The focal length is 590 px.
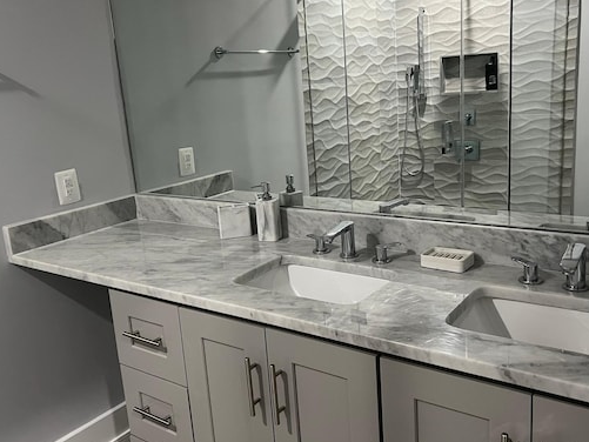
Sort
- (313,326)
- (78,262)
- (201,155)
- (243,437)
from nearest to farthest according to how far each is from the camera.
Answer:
(313,326), (243,437), (78,262), (201,155)

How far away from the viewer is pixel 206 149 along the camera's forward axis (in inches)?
86.0

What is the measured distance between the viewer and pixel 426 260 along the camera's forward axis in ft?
5.10

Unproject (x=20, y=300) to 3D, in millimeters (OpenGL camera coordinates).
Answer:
(-944, -273, -2030)

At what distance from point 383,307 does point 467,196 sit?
48 cm

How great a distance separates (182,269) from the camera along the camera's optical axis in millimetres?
1679

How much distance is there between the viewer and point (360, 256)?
1.69m

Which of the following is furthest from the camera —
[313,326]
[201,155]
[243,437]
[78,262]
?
[201,155]

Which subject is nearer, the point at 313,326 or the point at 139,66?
the point at 313,326

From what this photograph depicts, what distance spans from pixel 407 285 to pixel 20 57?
1465 mm

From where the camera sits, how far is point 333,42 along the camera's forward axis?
177 cm

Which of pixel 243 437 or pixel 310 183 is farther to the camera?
pixel 310 183

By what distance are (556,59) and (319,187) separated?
2.61 feet

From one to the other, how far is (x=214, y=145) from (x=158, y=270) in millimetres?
637

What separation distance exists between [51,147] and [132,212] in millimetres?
431

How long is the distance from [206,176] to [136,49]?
56cm

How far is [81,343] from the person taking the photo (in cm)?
224

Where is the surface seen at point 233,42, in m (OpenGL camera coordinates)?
(-0.21, 0.62, -2.02)

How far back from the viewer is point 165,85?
7.31ft

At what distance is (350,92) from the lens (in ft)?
5.80

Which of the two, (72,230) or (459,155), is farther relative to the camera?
(72,230)

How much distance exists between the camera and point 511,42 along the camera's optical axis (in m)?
1.45

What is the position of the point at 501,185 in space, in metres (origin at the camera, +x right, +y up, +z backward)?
(0.55, 0.10, -1.55)
